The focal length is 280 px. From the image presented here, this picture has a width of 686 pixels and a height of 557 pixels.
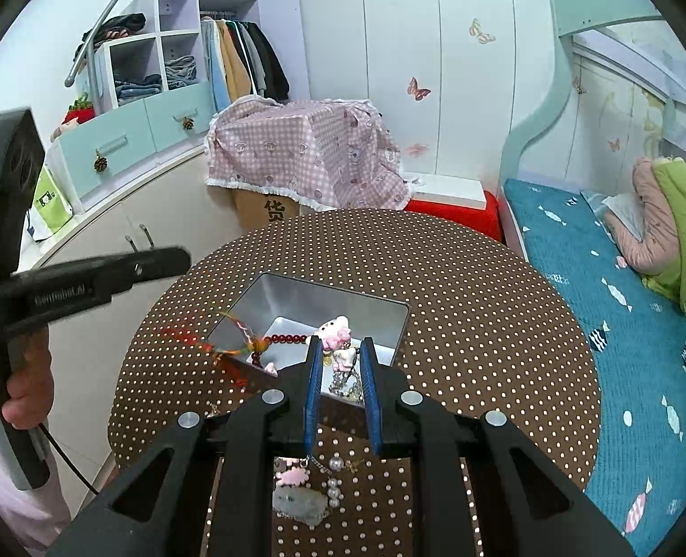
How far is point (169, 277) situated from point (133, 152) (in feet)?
3.22

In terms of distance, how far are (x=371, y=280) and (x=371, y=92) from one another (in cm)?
138.1

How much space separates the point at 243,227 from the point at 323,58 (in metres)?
1.05

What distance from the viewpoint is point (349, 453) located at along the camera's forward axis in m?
0.19

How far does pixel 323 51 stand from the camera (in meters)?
1.15

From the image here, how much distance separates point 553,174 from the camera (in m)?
1.14

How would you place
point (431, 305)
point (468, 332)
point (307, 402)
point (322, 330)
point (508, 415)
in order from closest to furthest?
1. point (307, 402)
2. point (322, 330)
3. point (508, 415)
4. point (468, 332)
5. point (431, 305)

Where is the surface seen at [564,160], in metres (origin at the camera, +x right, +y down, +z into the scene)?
(1.233, -0.649, 1.057)

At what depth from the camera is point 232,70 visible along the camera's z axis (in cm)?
91.3

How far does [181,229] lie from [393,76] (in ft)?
4.21

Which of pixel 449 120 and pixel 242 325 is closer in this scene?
pixel 242 325

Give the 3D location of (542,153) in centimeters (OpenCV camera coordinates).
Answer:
(109.1, -67.7, 109.8)

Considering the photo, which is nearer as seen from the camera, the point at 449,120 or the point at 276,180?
the point at 276,180

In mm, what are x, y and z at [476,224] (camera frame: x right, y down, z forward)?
(644, -261, 1211)

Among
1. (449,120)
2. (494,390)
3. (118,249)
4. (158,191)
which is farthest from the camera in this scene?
(449,120)

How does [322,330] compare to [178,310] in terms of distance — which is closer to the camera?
[322,330]

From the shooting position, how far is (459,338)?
0.26 meters

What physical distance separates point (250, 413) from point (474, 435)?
6.4cm

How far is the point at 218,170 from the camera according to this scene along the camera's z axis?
0.99 metres

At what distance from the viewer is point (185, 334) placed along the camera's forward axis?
29.0 centimetres

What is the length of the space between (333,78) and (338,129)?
57.1cm

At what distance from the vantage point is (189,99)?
852 millimetres

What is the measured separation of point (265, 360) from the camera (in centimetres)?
25.7
